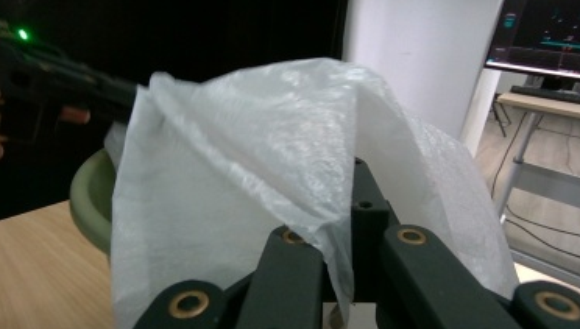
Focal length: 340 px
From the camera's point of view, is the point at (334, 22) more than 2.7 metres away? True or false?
False.

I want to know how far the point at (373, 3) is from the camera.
About 1.70 metres.

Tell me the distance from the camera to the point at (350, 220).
About 0.08 metres.

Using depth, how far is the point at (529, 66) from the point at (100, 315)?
About 1.78 metres.

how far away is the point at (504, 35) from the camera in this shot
About 1.47 metres.

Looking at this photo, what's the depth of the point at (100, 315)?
About 0.35 metres.

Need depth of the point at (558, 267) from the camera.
About 1.49 metres.

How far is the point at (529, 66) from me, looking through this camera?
About 1.46 metres.

